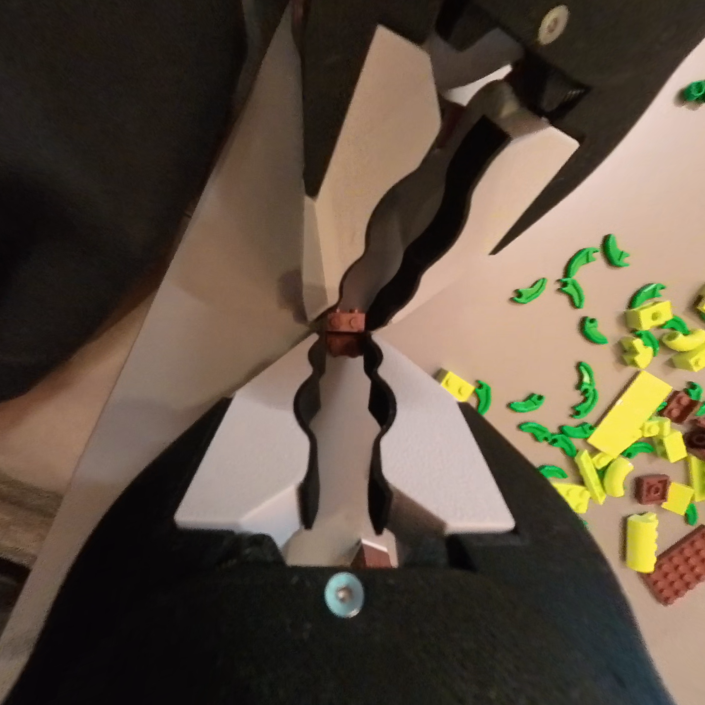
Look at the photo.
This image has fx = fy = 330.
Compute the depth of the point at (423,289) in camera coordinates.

It's 13 cm away.

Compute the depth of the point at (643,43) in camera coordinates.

It's 8 cm away.

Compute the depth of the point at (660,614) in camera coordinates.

It's 21 cm away.

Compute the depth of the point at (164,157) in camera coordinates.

It's 13 cm away.

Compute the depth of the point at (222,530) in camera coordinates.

It's 6 cm away.

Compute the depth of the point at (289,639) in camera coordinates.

It's 4 cm away.

